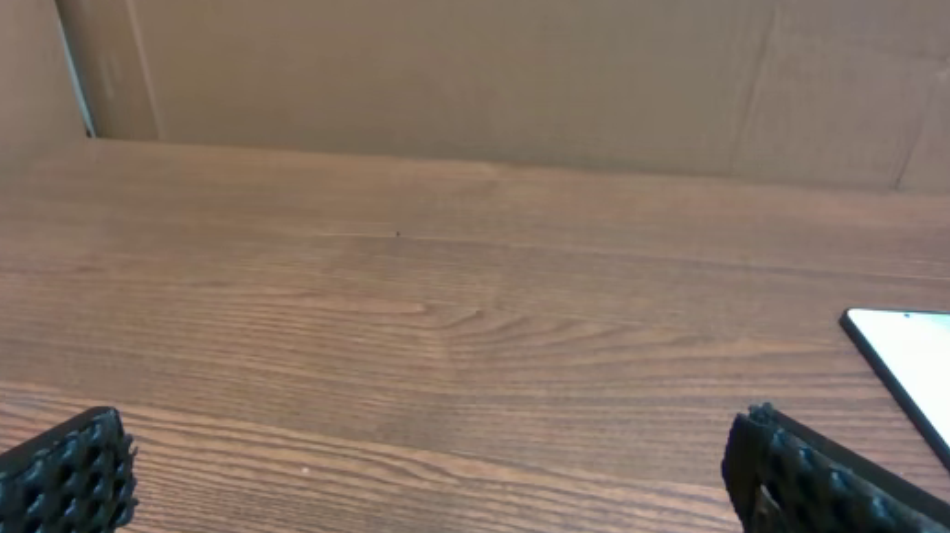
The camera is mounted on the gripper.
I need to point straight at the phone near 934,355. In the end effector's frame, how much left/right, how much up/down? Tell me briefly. Go 29.5 cm to the right and 14.0 cm down.
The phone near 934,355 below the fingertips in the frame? No.
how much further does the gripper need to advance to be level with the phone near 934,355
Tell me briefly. That'd be 20.2 cm.
